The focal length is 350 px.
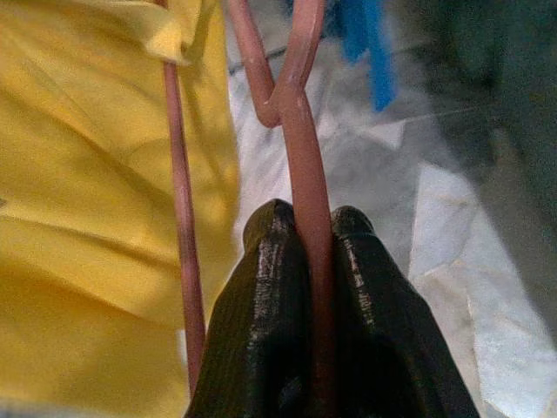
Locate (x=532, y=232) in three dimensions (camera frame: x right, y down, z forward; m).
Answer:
(0.547, 0.067, 0.768)

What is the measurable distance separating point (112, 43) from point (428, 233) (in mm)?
791

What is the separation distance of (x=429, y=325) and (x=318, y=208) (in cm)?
3.1

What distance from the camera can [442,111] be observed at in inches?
37.62

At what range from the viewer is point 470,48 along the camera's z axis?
820 mm

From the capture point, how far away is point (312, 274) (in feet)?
0.242

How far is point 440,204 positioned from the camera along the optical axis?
842 millimetres

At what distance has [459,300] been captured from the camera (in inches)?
28.95

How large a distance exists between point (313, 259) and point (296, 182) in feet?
0.063

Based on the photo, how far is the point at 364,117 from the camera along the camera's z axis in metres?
1.030

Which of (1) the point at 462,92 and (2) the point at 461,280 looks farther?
(1) the point at 462,92

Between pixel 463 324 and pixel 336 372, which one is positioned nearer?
pixel 336 372

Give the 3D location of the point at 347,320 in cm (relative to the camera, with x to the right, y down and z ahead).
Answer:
(1.2, 2.2, 6.4)

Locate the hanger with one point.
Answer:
[300,131]

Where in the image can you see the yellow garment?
(88,174)

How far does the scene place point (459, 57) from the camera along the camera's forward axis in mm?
871

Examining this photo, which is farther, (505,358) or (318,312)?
(505,358)

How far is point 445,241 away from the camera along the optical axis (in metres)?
0.801

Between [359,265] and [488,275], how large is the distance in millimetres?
813
